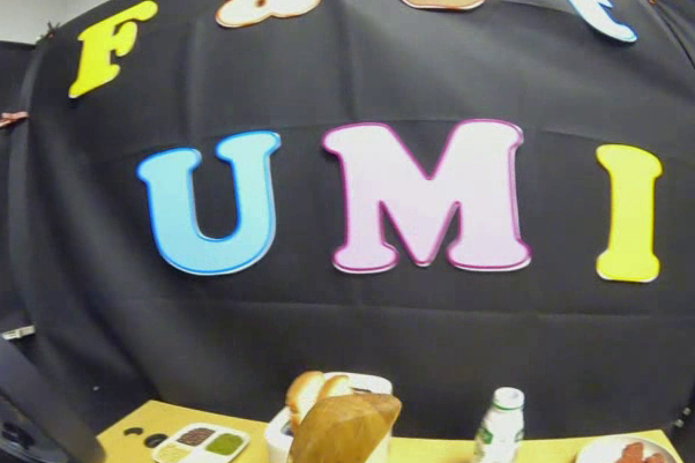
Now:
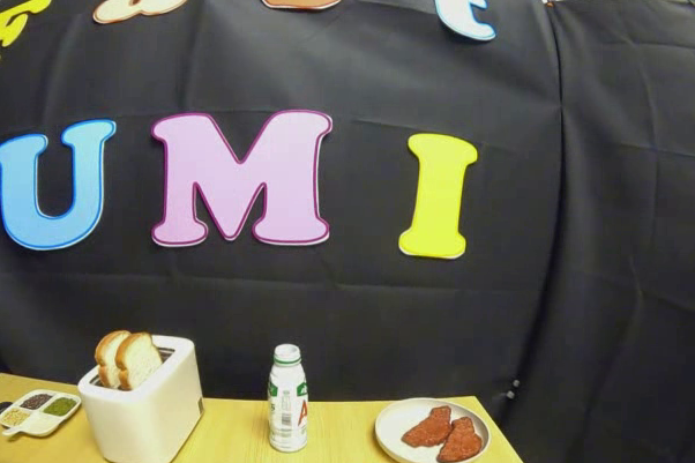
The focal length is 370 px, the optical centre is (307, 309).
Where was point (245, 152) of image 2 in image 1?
[433, 167]
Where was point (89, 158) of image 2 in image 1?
[253, 174]
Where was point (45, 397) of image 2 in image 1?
[207, 432]
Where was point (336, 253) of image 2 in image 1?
[534, 278]
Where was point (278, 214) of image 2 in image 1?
[475, 236]
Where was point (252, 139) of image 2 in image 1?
[438, 151]
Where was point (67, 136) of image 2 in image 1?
[223, 150]
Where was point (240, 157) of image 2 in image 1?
[428, 172]
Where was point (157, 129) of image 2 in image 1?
[329, 142]
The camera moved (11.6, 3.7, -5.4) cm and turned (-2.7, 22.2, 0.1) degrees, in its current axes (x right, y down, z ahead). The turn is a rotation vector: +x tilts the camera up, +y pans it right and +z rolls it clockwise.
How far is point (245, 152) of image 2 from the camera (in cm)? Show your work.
In image 1: (433, 167)
Lens distortion: too large to triangulate
Estimated depth: about 68.2 cm
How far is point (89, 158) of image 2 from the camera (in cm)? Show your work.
In image 1: (253, 174)
Lens distortion: too large to triangulate
Estimated depth: about 61.9 cm
